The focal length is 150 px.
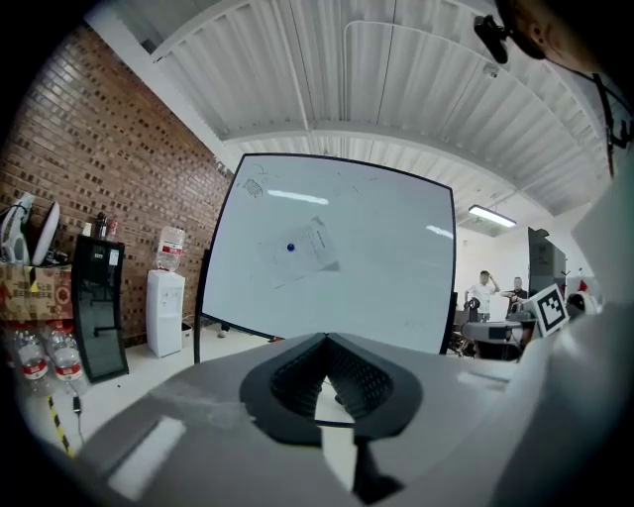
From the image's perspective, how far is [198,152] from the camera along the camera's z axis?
130.9cm

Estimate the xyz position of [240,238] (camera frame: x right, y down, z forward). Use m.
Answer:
(-0.360, -0.078, 0.637)

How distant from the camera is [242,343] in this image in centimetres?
168.3

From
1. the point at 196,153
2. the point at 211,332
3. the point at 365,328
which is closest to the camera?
the point at 365,328

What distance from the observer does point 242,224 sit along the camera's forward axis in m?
0.646

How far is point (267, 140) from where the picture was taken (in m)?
1.753

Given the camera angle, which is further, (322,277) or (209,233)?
(209,233)

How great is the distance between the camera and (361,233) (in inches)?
24.19

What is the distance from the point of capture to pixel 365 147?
1.630m

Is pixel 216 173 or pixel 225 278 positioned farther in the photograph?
pixel 216 173

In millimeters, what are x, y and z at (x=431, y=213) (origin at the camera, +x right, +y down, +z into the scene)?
(547, -204, 613)

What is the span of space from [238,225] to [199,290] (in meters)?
0.377

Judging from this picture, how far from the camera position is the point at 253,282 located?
606 mm

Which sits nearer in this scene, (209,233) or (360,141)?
(360,141)

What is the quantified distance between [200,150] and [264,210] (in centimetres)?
176.2

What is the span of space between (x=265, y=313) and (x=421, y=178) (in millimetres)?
996

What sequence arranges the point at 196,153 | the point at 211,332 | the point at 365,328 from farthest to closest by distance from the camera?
the point at 211,332 > the point at 196,153 > the point at 365,328

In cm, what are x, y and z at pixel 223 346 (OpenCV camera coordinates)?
(-118.4, 113.1, 150.3)

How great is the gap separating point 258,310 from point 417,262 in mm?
719

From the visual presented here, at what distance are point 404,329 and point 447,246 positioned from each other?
441 mm

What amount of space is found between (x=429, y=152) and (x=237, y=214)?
200.0cm

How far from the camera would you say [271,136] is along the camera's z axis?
1514 millimetres

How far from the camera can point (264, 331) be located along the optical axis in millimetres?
574
